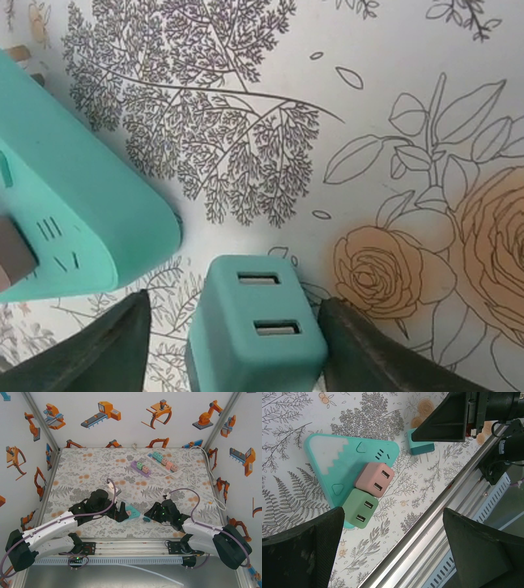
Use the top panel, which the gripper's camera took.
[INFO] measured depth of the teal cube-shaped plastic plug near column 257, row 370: 12.5 cm.
